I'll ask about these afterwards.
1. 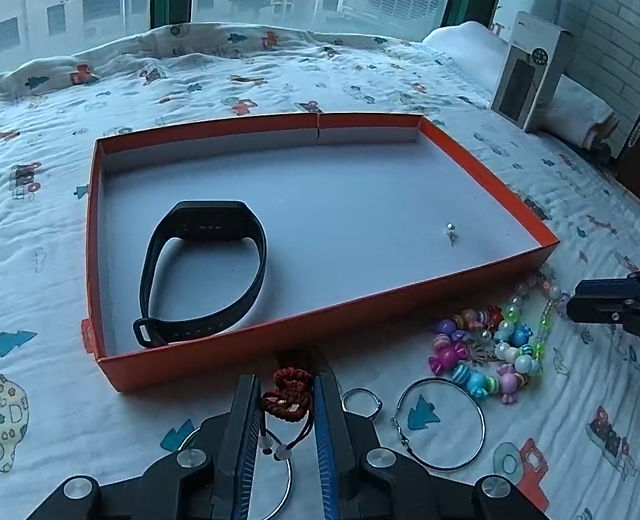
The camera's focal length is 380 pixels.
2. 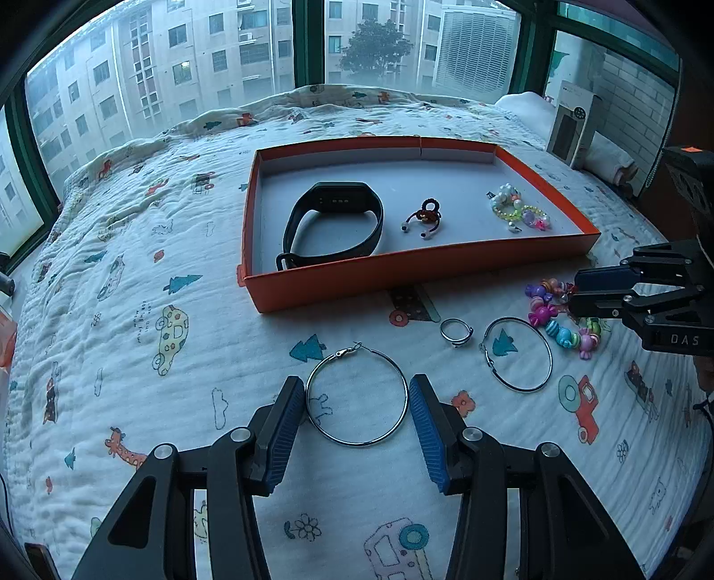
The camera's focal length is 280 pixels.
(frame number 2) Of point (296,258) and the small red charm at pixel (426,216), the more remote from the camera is the small red charm at pixel (426,216).
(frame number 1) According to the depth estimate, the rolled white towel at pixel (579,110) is 19 inches from the camera.
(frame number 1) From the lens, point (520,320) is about 9 inches away.
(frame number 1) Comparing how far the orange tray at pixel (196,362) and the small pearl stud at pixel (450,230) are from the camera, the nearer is the orange tray.
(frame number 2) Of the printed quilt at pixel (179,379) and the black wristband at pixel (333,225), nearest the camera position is the printed quilt.
